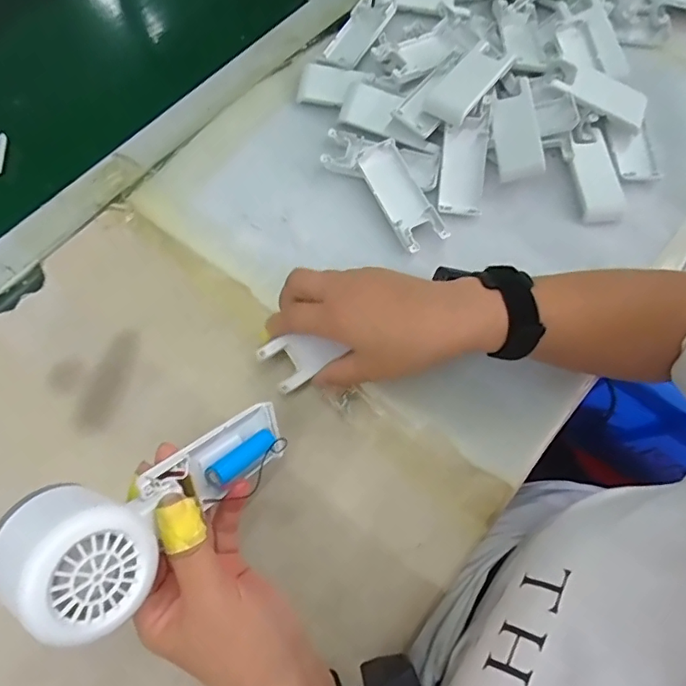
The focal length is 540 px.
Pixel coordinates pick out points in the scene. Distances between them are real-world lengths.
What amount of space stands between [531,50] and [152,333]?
42.7 cm

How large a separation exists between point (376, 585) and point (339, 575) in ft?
0.087

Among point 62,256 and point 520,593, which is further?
point 62,256

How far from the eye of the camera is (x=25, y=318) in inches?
16.46

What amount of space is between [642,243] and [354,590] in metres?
0.380

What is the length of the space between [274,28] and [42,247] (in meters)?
0.313

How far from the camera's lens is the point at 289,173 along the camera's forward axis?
48.6cm

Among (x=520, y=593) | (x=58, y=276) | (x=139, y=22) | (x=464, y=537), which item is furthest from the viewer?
(x=139, y=22)

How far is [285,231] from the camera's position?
46.6cm

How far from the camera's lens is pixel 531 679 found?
9.47 inches

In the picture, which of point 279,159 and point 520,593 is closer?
point 520,593

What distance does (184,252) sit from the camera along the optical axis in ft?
1.461

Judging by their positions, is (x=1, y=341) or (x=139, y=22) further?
(x=139, y=22)

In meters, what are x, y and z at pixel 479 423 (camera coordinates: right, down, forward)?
(0.105, 0.062, 0.413)

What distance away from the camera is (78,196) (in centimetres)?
45.7

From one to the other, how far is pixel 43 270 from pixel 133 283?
0.246 ft

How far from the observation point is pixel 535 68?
0.495 meters

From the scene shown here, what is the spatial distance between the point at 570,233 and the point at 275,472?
33.1 cm

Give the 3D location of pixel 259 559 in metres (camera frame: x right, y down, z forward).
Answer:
(-0.057, 0.149, 0.369)

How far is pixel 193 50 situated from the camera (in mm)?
556

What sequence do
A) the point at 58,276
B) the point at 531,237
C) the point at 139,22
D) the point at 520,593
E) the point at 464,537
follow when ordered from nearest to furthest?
the point at 520,593
the point at 464,537
the point at 58,276
the point at 531,237
the point at 139,22

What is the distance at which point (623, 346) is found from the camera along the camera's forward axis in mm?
369

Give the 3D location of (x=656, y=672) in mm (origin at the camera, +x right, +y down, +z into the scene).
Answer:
(122, 128, 208)
